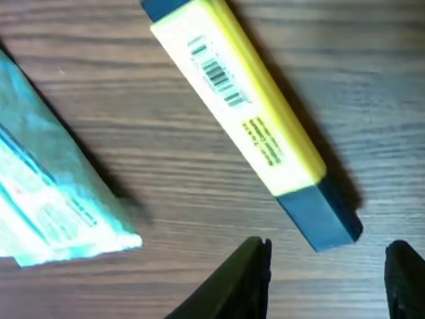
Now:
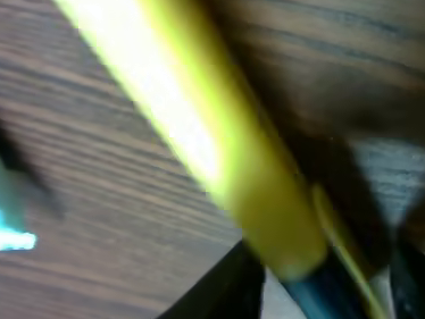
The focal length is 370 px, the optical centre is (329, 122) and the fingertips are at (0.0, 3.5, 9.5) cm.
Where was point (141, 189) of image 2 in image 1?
[204, 186]
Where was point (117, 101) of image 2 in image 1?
[182, 130]
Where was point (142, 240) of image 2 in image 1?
[211, 224]
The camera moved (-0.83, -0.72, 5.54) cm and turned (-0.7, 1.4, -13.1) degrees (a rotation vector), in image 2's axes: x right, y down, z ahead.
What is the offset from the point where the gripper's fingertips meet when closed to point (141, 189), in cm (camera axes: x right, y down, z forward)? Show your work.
Match in image 1: (204, 186)
Lens distortion: small
With the camera's turn undone = (204, 186) rotated by (0.7, -1.4, 13.1) degrees = (183, 151)
Disparity in x = 183 - 141 = 42 px
Pixels from centre = 183 - 329 = -146 px
Depth = (focal length · move right - pixels from centre · move ahead) / disparity = (370 · (-0.83) - (-146) · 5.54) / 42 = (-307.1 - (-808.84)) / 42 = 501.74 / 42 = 11.9 cm
Right of the camera = (x - centre x) · depth / focal length = (141 - 329) · 11.9 / 370 = -6.0 cm
Down from the camera = (y - centre y) · depth / focal length = (189 - 122) · 11.9 / 370 = 2.2 cm
From the fingertips = (right, down, depth) - fingertips = (-6.0, 2.2, 11.9) - (0.0, 3.5, 9.5) = (-6.0, -1.3, 2.4) cm
Would the fingertips close on that exact spot? no
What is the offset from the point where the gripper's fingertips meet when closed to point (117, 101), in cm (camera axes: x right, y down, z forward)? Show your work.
Match in image 1: (182, 130)
Lens distortion: small
With the camera's turn undone = (182, 130) rotated by (0.7, -1.4, 13.1) degrees = (174, 91)
Disparity in x = 174 - 117 = 57 px
Pixels from centre = 174 - 329 = -155 px
Depth = (focal length · move right - pixels from centre · move ahead) / disparity = (370 · (-0.83) - (-155) · 5.54) / 57 = (-307.1 - (-858.7)) / 57 = 551.6 / 57 = 9.7 cm
Right of the camera = (x - centre x) · depth / focal length = (117 - 329) · 9.7 / 370 = -5.6 cm
Down from the camera = (y - centre y) · depth / focal length = (101 - 122) · 9.7 / 370 = -0.6 cm
From the fingertips = (right, down, depth) - fingertips = (-5.6, -0.6, 9.7) - (0.0, 3.5, 9.5) = (-5.6, -4.1, 0.2) cm
Would the fingertips close on that exact spot? no
